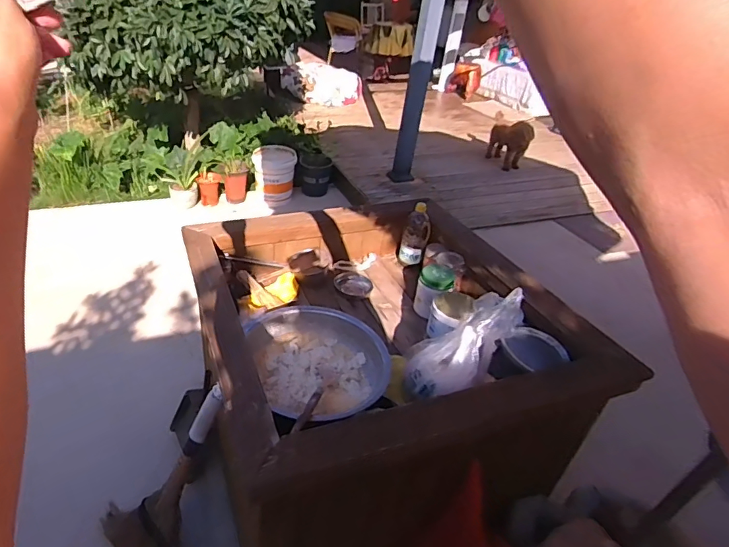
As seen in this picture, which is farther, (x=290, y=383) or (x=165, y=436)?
(x=165, y=436)

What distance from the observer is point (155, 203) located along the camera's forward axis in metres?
2.592

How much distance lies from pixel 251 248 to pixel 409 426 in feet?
2.527

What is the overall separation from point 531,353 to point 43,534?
1340 millimetres

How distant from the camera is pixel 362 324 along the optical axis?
1.232 metres

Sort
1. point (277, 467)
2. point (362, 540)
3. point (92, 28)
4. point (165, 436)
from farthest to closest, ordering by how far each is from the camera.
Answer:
point (92, 28) > point (165, 436) > point (362, 540) > point (277, 467)

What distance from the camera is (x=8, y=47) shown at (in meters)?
0.223

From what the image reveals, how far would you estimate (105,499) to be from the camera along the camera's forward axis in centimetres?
131.6

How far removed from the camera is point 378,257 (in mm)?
1673

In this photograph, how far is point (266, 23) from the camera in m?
2.370

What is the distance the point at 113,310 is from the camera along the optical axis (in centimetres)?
195.7

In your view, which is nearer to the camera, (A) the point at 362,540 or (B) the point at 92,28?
(A) the point at 362,540

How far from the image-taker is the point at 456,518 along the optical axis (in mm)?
1084

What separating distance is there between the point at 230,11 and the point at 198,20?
165mm

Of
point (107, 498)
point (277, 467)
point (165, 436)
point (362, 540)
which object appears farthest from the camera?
point (165, 436)

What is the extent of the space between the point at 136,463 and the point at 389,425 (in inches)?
39.66

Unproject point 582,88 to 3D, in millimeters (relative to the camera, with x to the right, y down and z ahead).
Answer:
(83, -72, 197)

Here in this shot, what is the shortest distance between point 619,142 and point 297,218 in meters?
1.297

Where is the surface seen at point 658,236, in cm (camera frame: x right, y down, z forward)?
(11.2, -1.5, 20.4)

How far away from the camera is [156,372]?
67.59 inches

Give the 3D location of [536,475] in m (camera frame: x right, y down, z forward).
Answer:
(0.428, 0.521, 1.306)

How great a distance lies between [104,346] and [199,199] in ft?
4.109

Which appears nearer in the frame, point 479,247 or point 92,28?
point 479,247
